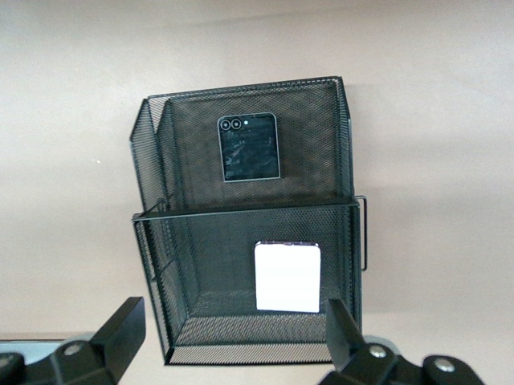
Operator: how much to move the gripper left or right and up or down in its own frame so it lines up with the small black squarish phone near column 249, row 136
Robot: It's 0.1 centimetres to the right and 10.4 centimetres up.
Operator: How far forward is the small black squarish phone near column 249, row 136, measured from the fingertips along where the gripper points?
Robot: Looks like 23.0 centimetres.
